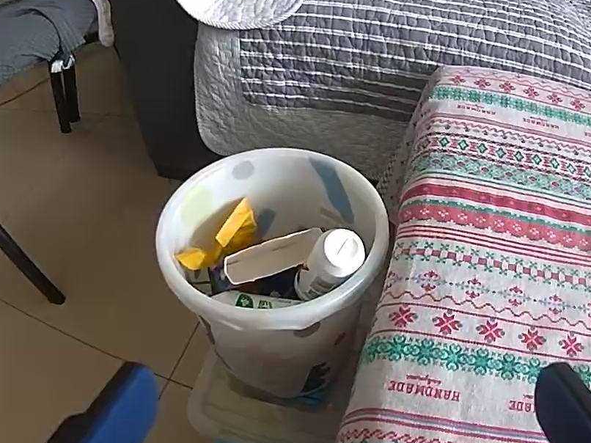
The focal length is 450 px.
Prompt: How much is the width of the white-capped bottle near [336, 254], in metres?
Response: about 0.03 metres

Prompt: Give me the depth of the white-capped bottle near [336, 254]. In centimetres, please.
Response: about 32 centimetres

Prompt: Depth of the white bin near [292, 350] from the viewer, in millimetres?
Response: about 356 millimetres

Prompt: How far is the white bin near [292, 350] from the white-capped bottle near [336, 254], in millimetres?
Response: about 94 millimetres

